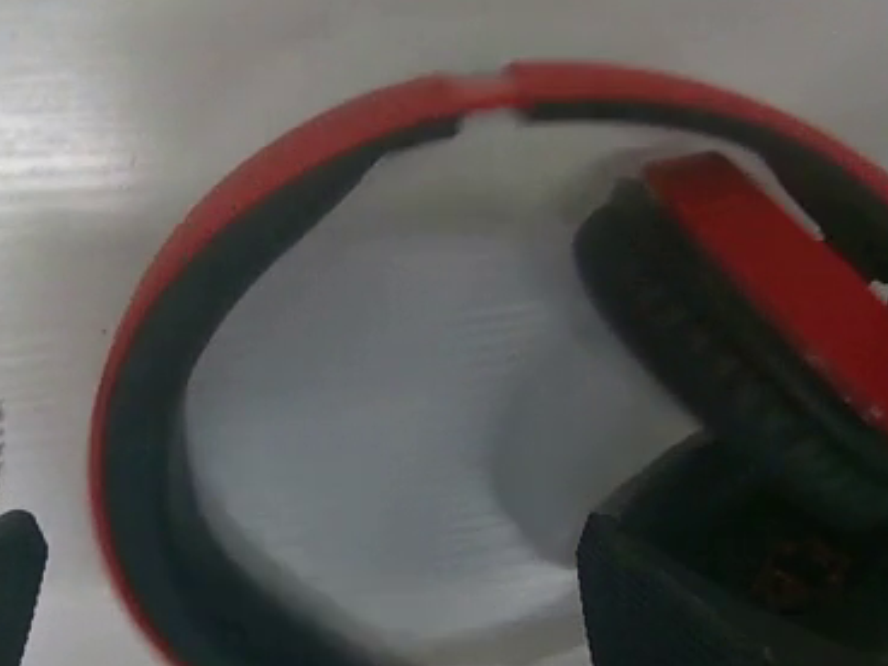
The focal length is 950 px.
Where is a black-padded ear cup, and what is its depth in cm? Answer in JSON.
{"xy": [675, 308], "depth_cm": 17.5}
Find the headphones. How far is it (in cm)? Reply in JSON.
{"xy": [831, 501], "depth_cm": 17.8}
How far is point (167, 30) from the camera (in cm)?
20.6
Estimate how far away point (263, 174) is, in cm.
21.2
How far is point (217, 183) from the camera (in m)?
0.217
